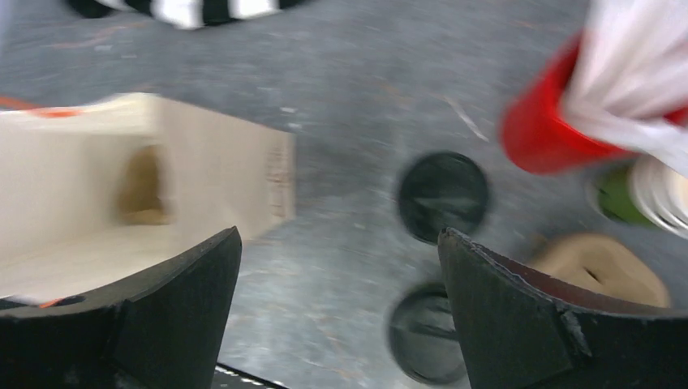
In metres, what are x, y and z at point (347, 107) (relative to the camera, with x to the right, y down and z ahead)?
(0.007, -0.116, 0.462)

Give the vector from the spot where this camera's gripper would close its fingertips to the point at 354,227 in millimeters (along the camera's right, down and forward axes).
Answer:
(17, 24, 299)

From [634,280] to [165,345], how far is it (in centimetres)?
41.6

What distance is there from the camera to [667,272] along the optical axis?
1.278ft

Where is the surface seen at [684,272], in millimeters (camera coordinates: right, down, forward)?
(380, 86, 387)

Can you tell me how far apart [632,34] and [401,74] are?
0.240 metres

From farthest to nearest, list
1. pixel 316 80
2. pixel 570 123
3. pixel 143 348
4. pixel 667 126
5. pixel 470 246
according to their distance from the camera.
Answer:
pixel 316 80, pixel 570 123, pixel 667 126, pixel 470 246, pixel 143 348

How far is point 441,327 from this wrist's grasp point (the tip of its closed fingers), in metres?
0.210

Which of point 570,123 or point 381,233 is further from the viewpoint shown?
point 381,233

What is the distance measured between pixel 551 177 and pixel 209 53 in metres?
0.483

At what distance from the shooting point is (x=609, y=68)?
0.944 ft

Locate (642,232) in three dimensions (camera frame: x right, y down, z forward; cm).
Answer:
(34.2, 4.2, 39.6)

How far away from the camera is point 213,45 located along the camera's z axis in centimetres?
50.0

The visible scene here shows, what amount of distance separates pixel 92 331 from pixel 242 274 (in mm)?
424

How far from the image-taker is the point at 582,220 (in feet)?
1.335

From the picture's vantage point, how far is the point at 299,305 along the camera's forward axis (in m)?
0.453

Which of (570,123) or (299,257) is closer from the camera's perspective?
(570,123)

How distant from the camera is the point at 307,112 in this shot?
0.470 m

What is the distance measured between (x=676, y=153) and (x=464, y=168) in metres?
0.141

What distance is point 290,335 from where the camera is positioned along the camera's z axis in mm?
452

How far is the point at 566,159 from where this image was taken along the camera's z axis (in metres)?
0.324

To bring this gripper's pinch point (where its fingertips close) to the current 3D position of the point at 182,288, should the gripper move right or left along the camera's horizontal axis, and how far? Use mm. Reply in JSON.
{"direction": "left", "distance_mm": 42}

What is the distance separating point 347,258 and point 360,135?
159 millimetres

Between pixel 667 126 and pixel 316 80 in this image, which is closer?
pixel 667 126

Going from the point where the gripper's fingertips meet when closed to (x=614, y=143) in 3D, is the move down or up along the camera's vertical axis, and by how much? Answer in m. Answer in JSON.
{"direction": "up", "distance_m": 0.057}

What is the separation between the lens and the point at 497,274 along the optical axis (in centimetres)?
9.4

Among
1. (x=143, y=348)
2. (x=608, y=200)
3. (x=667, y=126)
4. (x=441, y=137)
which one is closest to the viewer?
(x=143, y=348)
